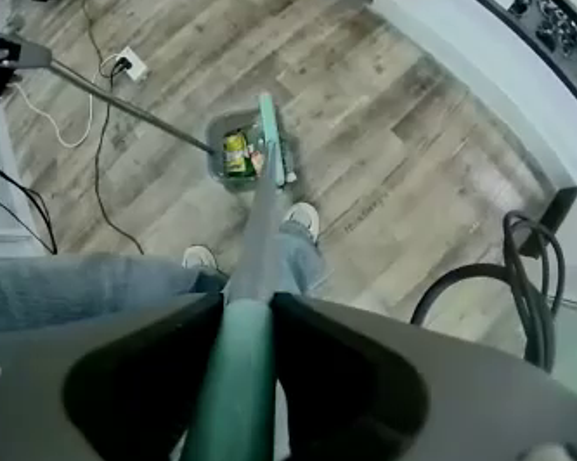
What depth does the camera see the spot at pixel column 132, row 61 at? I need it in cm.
80.7 cm
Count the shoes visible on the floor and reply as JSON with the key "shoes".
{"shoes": 2}
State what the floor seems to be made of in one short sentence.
The floor seems to be made of wood or wood-look planks.
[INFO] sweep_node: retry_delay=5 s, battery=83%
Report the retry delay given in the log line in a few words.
5 s
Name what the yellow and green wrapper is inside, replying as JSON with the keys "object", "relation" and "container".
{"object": "yellow and green wrapper", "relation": "in", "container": "dustpan"}
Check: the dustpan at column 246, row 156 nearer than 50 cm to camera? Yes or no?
no
